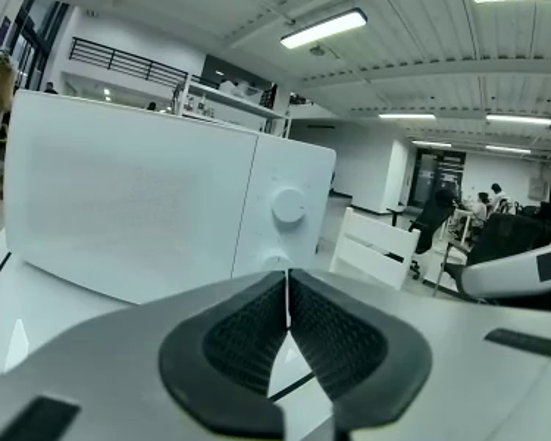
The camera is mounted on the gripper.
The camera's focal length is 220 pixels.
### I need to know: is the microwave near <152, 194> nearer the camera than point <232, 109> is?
Yes

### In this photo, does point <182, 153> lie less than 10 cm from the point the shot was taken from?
No

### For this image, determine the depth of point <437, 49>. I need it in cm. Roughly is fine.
191 cm

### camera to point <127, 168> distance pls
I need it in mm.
247 mm

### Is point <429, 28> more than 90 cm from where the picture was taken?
Yes

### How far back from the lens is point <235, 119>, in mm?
3552 mm

